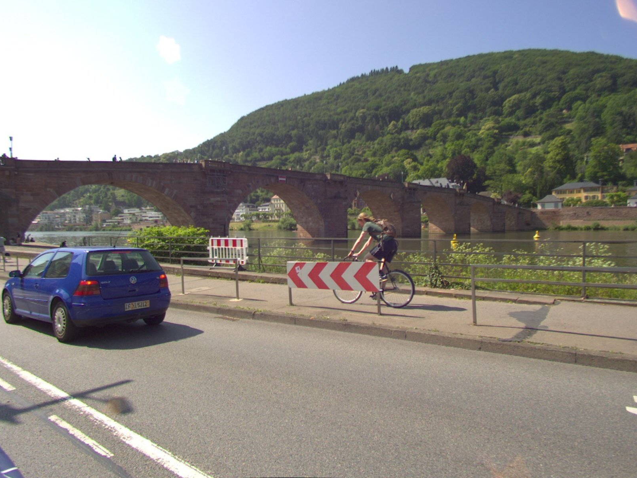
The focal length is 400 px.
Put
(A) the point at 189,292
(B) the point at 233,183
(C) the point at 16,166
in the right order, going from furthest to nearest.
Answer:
(B) the point at 233,183
(C) the point at 16,166
(A) the point at 189,292

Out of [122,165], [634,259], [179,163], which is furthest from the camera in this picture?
[179,163]

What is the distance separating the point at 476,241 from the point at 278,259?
7564 millimetres

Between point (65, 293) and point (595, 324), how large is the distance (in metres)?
7.77

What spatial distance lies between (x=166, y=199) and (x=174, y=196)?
47.8 inches

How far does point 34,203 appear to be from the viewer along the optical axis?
43277mm

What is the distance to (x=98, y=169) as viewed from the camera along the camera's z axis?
1897 inches

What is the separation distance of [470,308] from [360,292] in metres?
2.09

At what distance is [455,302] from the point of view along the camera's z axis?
8.04m

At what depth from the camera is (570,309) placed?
719cm

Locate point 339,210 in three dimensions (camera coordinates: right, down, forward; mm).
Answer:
(3828, -5388, 77498)

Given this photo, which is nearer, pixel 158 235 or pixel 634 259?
pixel 634 259

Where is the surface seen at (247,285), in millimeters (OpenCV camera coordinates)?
(-2103, 1327, 11506)

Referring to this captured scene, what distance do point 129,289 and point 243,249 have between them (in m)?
6.78

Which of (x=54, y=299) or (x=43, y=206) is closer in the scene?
(x=54, y=299)

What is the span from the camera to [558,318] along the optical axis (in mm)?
6472

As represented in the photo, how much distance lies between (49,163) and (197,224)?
20369 millimetres

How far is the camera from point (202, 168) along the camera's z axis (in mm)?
58150

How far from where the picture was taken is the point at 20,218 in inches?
1668

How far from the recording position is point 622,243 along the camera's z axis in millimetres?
7342

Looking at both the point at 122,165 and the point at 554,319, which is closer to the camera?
the point at 554,319

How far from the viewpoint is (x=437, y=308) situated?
7495mm

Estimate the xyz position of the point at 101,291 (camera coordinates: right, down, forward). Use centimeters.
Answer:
(-310, 73, 547)
